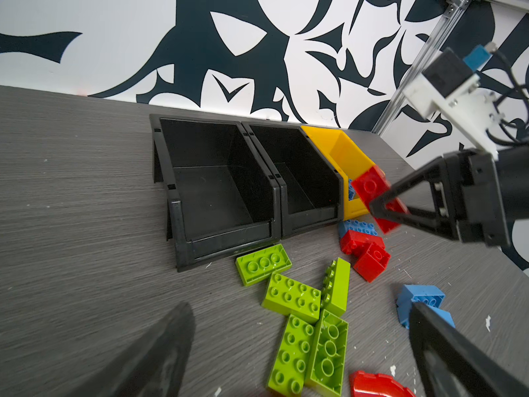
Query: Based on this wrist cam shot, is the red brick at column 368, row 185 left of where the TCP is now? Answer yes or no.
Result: no
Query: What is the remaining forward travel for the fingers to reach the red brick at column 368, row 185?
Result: roughly 15.4 centimeters
